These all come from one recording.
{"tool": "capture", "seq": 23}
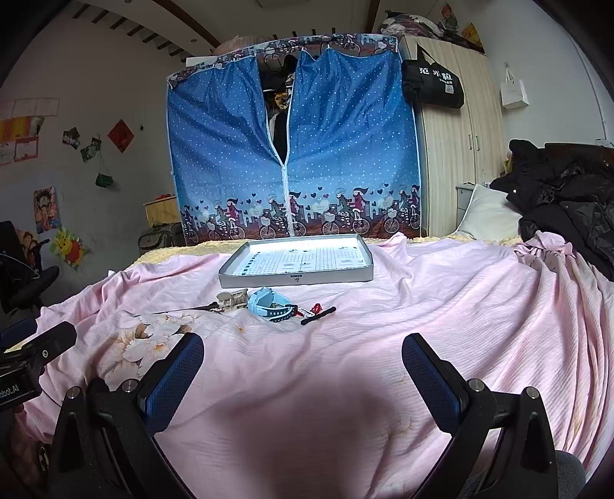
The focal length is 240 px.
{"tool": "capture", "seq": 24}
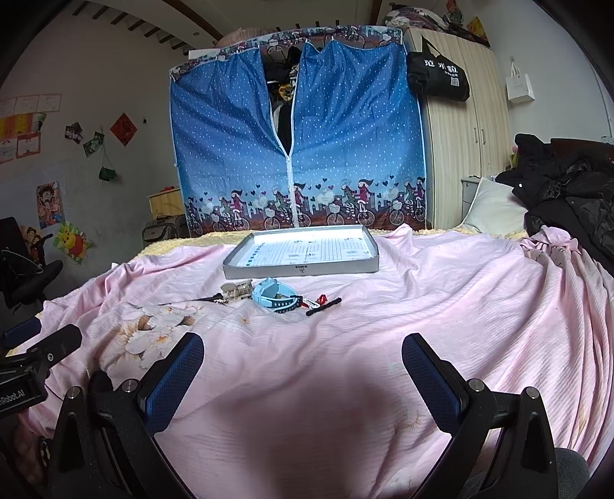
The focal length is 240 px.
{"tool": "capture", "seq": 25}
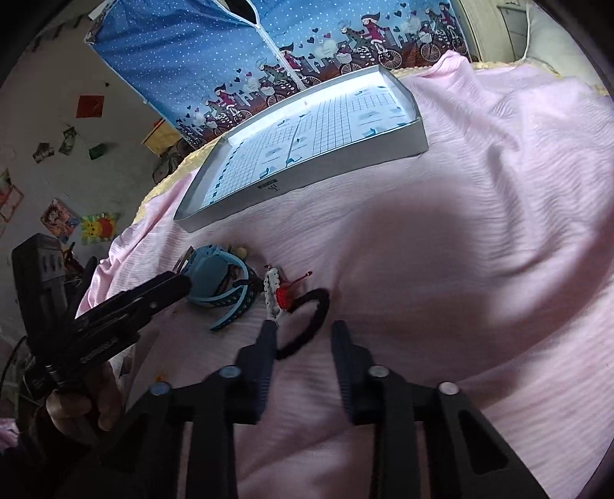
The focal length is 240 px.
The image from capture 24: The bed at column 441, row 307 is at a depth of 0.310 meters.
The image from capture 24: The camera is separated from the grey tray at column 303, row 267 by 0.488 meters.
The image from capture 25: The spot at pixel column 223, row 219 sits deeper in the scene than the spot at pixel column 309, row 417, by 0.186 meters.
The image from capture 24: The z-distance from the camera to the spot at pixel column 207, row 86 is 1.065 meters.
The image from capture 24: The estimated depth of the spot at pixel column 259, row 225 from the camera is 1.374 meters.
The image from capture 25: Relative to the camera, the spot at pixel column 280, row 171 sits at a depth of 0.222 meters.
